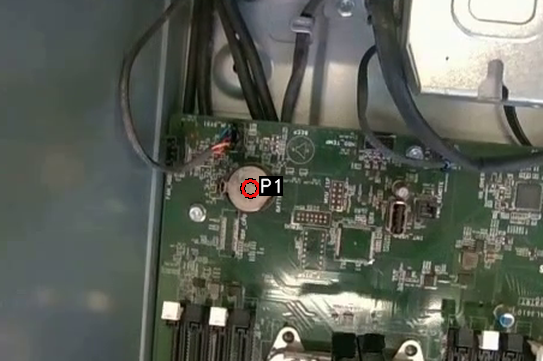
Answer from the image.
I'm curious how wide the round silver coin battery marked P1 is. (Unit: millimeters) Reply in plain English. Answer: Probably around 21 millimeters.
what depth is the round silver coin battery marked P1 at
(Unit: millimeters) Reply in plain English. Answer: Approximately 208 millimeters.
